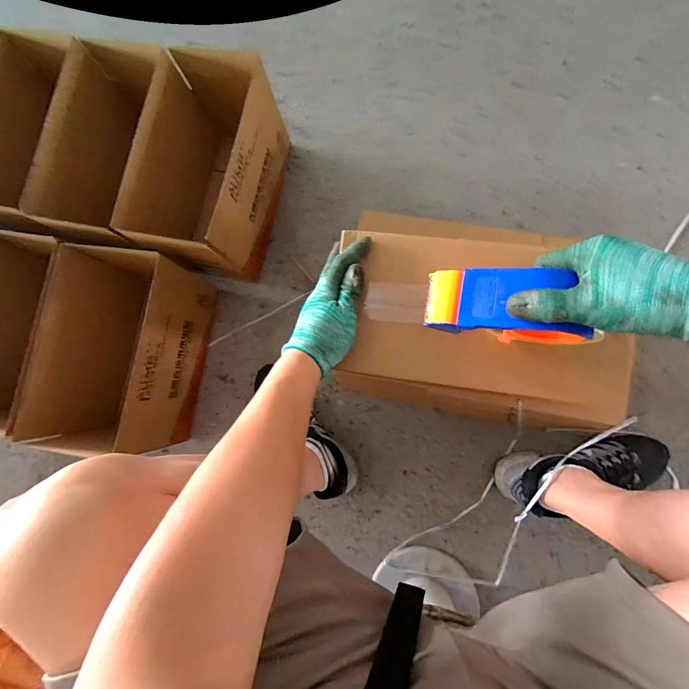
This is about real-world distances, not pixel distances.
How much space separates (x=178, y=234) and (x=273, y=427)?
2.069 ft

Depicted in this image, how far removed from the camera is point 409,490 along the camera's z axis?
0.705 metres

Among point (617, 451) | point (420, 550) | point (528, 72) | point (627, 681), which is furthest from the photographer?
point (528, 72)

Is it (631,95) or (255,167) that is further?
(631,95)

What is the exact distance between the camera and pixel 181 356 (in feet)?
2.243

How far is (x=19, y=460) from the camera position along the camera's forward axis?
0.747m

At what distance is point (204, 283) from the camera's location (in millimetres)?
734

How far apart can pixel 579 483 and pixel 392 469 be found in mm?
315

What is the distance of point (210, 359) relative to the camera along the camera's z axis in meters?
0.826

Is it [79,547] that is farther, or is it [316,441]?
[316,441]

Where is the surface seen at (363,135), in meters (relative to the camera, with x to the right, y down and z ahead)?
(0.043, -0.468, 0.795)

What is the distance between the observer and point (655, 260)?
0.888 ft

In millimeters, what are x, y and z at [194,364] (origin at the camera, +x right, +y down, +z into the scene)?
(-309, 41, 735)

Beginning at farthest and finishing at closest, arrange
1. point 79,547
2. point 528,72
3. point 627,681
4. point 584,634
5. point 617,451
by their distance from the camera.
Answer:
point 528,72
point 617,451
point 584,634
point 627,681
point 79,547

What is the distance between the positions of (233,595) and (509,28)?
1095 mm

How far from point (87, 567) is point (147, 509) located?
5.5 centimetres

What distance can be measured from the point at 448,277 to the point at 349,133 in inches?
23.45

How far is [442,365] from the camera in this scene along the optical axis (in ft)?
1.484

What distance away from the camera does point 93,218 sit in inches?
29.58

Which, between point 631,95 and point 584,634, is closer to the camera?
point 584,634

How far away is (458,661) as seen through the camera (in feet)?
1.062

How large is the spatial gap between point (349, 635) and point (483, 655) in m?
0.131

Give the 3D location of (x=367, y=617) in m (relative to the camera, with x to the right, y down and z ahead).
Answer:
(0.025, 0.292, 0.381)
